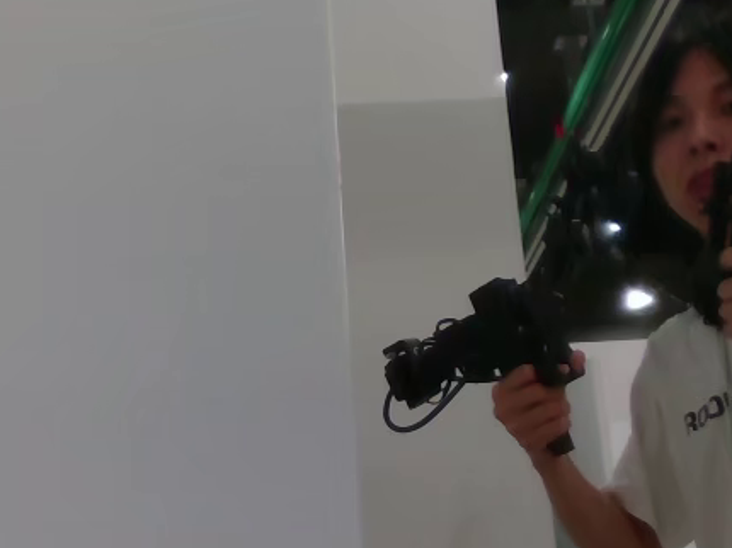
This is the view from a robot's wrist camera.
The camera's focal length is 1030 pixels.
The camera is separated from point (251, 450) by 79 cm.
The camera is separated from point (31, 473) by 77 cm.
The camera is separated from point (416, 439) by 190 cm.
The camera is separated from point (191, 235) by 84 cm.
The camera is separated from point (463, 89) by 211 cm.
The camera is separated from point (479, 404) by 192 cm.
